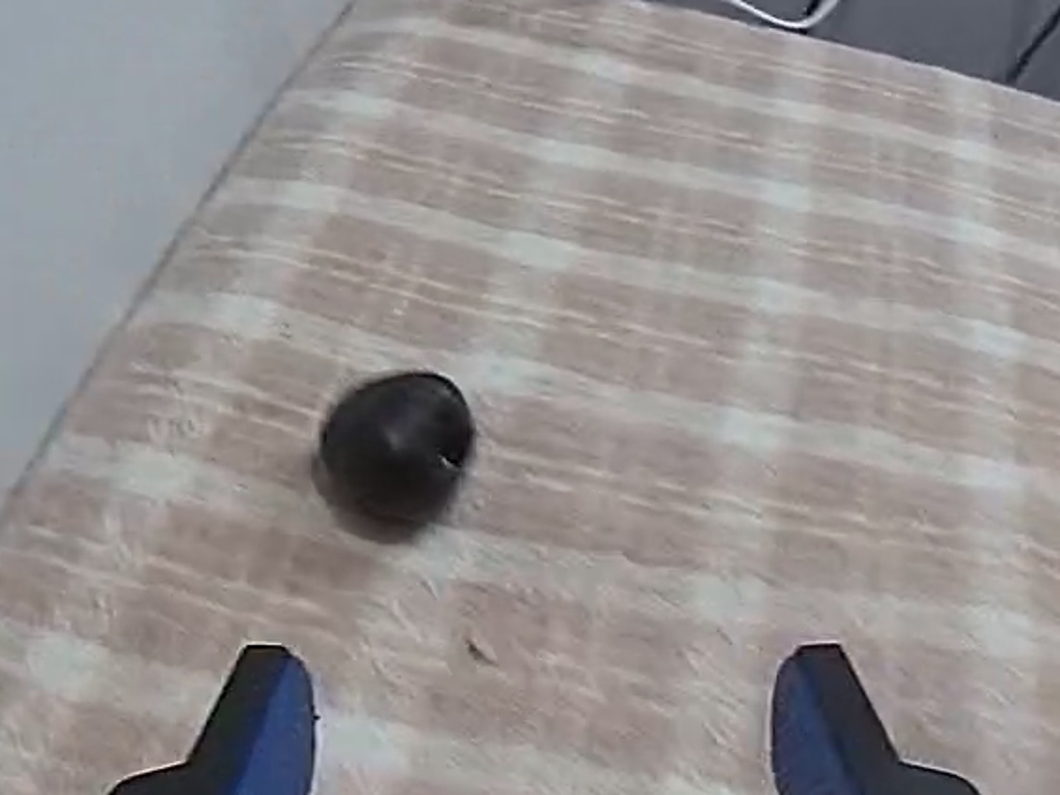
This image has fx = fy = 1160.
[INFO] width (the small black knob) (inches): 1
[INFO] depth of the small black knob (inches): 7
